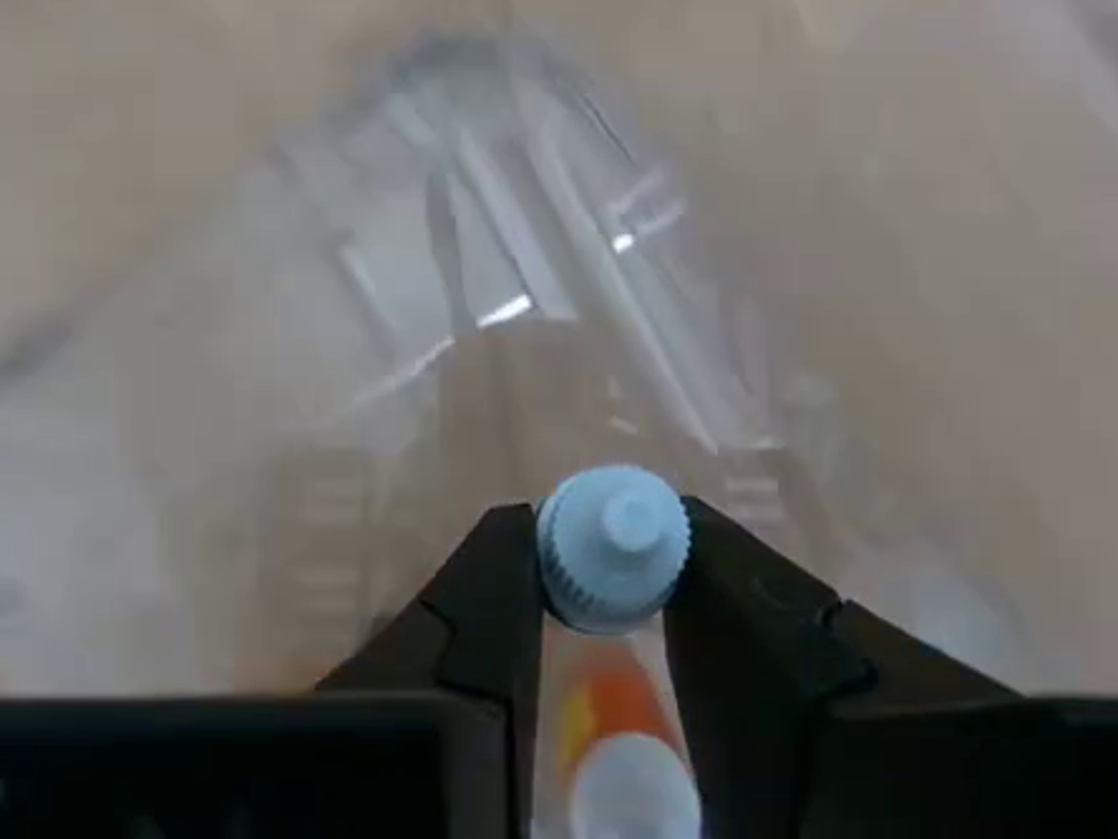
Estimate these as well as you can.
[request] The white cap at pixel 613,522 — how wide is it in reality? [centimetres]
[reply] Around 1.6 cm
